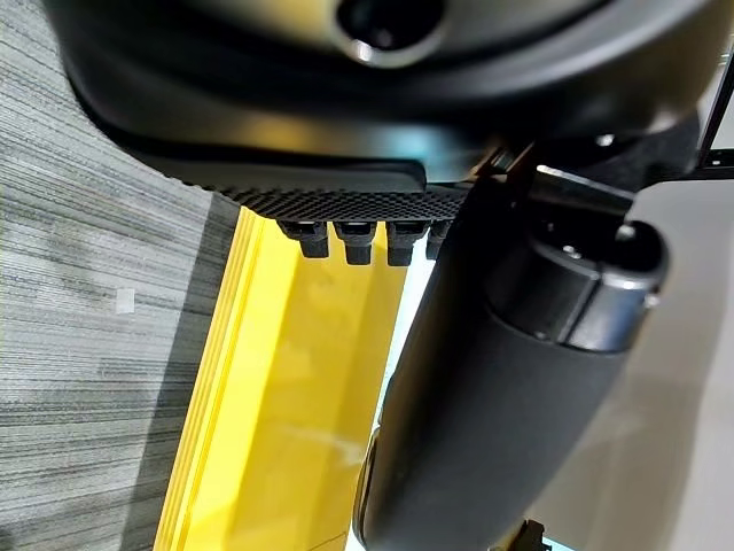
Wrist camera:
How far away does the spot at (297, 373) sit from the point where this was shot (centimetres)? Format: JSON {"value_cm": 66.0}
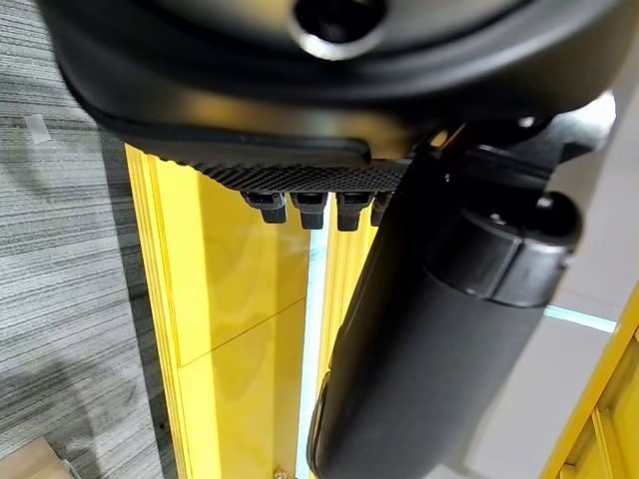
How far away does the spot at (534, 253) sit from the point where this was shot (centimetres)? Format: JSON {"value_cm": 5.6}
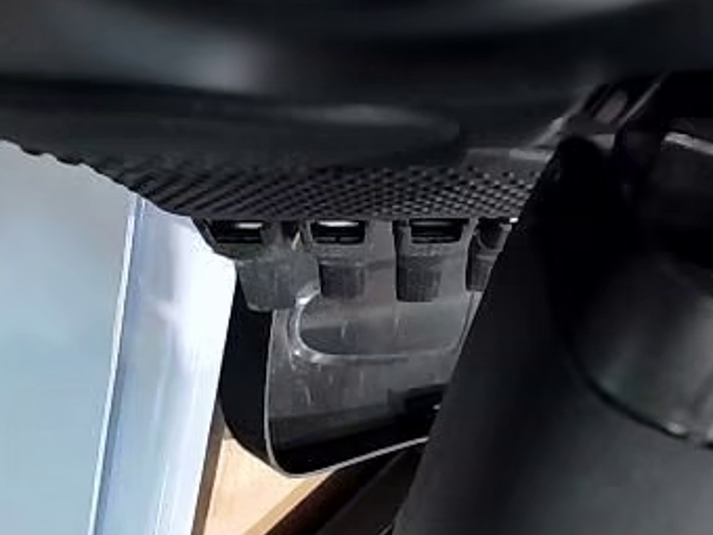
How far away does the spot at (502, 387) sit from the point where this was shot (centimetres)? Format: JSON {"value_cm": 7.4}
